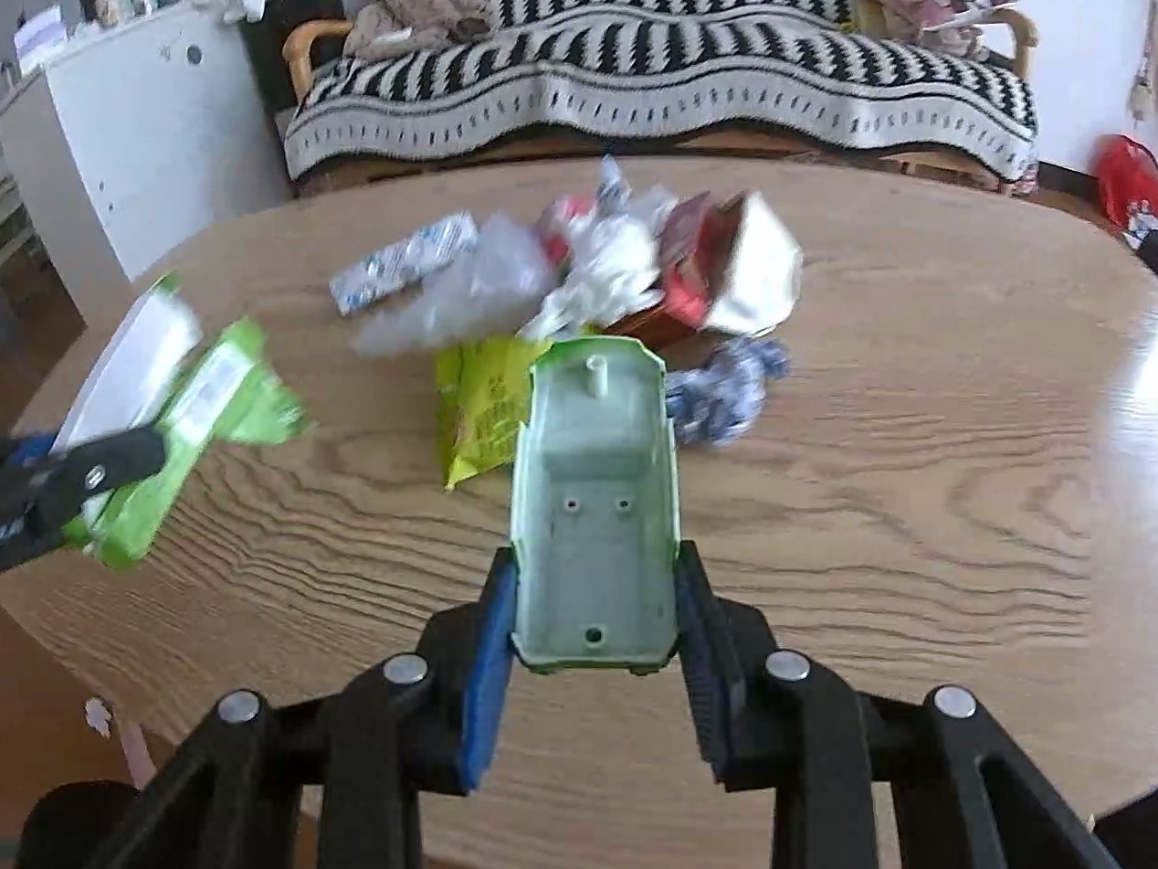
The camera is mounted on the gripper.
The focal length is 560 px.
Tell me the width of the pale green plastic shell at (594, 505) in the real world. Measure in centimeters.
3.7 centimetres
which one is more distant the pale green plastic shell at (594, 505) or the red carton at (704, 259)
the red carton
